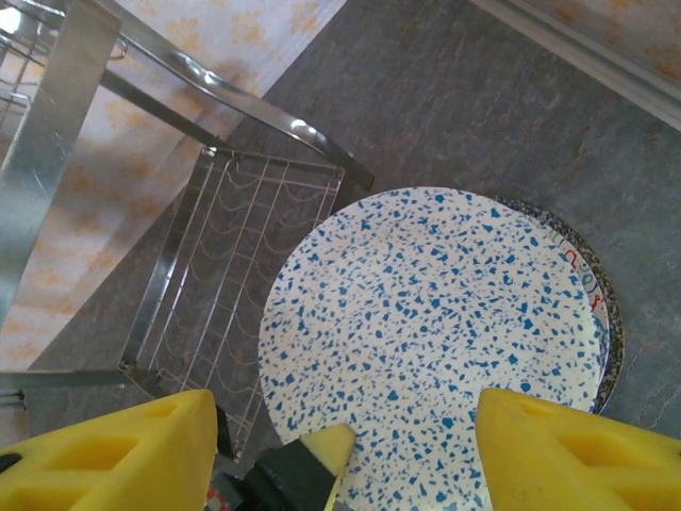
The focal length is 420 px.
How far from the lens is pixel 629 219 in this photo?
0.393m

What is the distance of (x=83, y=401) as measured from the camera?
2.499 feet

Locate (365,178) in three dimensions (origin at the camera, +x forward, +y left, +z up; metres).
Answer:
(0.535, -0.027, 0.095)

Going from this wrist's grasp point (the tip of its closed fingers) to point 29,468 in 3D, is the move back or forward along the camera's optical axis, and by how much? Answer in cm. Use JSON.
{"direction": "back", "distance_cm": 3.3}

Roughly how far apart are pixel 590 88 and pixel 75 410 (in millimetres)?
957

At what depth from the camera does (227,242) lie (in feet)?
2.026

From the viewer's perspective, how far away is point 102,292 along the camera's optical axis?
0.812 metres

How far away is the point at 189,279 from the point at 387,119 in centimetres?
37.9

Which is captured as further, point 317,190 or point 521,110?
point 317,190

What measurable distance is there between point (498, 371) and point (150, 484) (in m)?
0.269

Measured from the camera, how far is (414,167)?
1.718 feet

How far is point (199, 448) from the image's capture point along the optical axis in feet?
0.274

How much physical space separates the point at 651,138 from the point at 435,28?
0.998ft

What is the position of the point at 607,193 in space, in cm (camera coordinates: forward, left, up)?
(40.8, -25.9, 5.8)

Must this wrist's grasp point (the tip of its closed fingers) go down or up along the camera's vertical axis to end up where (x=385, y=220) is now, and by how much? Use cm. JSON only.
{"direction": "up", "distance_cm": 6.1}

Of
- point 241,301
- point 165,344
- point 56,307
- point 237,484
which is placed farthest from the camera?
point 56,307

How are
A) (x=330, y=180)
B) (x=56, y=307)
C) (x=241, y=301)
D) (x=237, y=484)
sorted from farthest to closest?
(x=56, y=307), (x=241, y=301), (x=330, y=180), (x=237, y=484)

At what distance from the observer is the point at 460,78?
521 millimetres

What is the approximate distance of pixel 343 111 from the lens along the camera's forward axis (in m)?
0.606

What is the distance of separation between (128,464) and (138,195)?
754 millimetres

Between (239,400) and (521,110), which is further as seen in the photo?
(239,400)

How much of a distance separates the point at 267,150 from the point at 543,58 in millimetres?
406

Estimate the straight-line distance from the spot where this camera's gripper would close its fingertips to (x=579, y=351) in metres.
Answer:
0.228

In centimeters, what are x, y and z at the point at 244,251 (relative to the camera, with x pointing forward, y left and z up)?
(59.8, 14.5, 0.0)

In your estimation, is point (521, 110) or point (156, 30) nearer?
point (521, 110)

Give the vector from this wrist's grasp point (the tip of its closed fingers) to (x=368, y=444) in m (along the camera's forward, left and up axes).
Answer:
(0.211, -0.017, -0.106)

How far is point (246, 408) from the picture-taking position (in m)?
0.535
